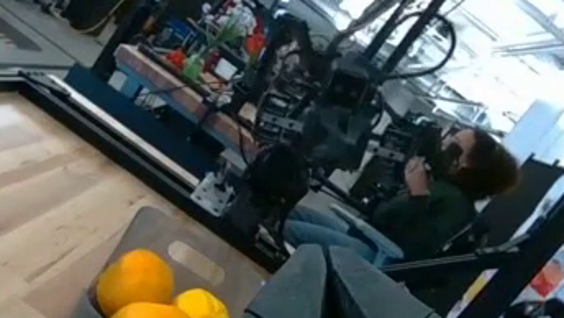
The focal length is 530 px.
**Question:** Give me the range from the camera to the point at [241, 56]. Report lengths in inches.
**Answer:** 89.2

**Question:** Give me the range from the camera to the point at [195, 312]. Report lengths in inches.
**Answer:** 17.2

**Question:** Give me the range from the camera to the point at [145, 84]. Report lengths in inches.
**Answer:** 70.7

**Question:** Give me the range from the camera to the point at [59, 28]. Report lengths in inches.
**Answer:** 209.2

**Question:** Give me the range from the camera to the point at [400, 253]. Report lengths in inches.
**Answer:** 86.9

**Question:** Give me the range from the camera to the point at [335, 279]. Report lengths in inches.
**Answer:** 3.5

